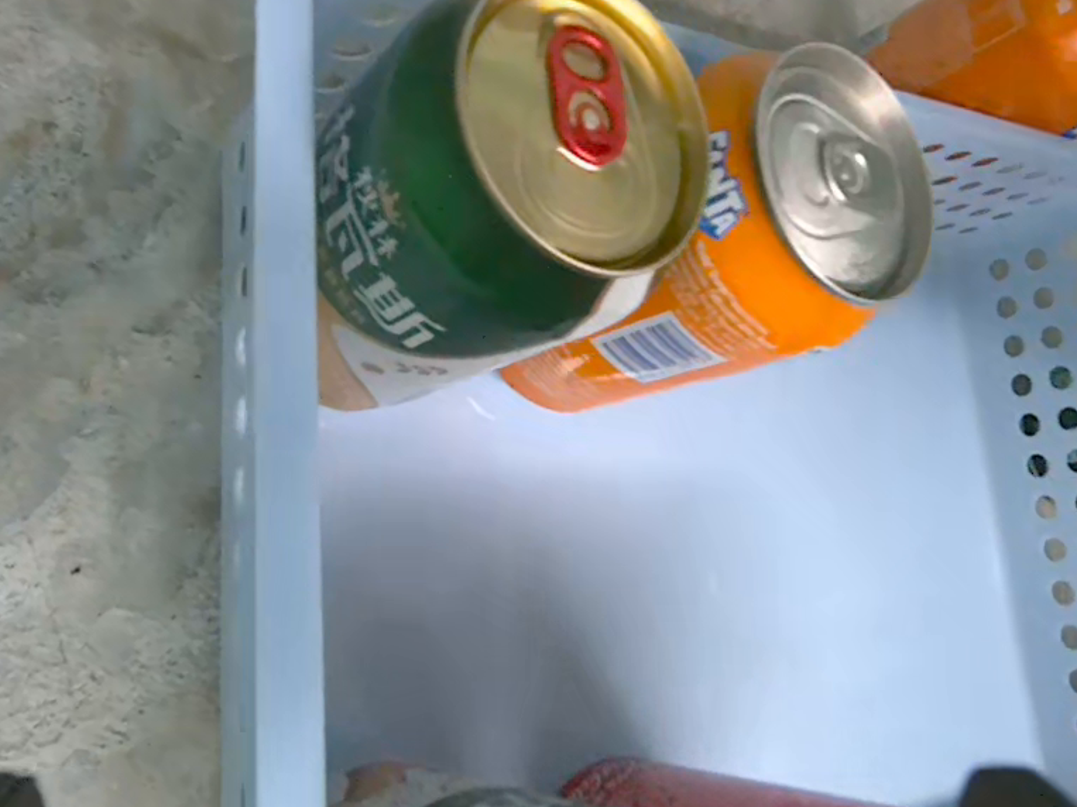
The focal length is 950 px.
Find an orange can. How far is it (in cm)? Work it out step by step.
Position in the image: (813, 237)
Edge pixels: (666, 388), (877, 74)
Size in the image = sqrt((877 - 666)^2 + (388 - 74)^2) = 378 px
Physical size: about 8.3 cm
Depth = focal length * physical size / size in the image = 950 * 8.3 / 378 = 20.9 cm
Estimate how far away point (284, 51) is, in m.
0.177
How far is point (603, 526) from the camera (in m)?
0.285
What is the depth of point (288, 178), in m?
0.172
